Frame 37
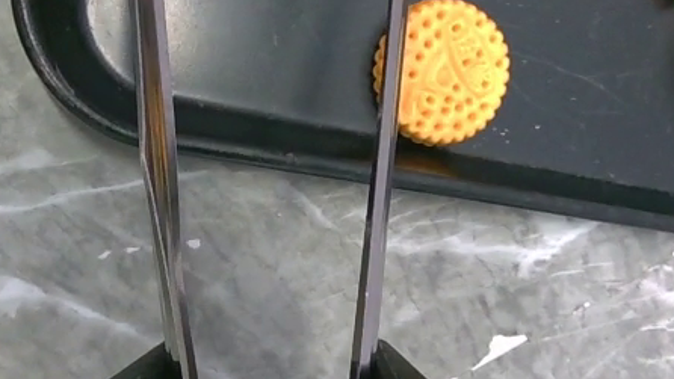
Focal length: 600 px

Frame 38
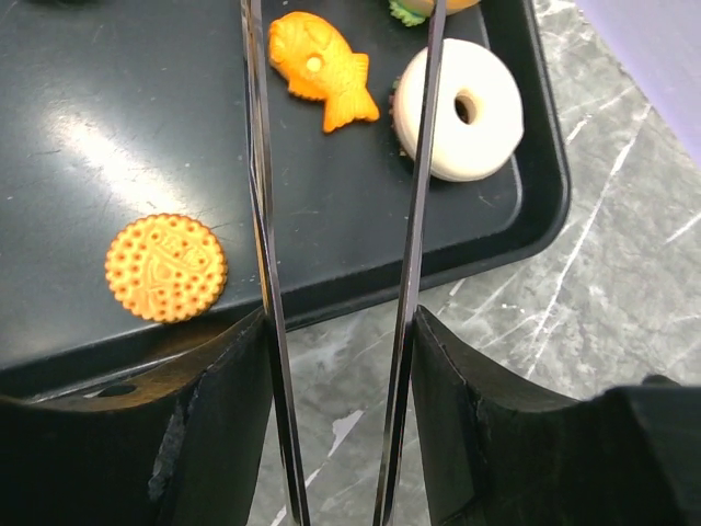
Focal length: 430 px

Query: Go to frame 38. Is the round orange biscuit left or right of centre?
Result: left
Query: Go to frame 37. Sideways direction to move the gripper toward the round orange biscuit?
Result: right
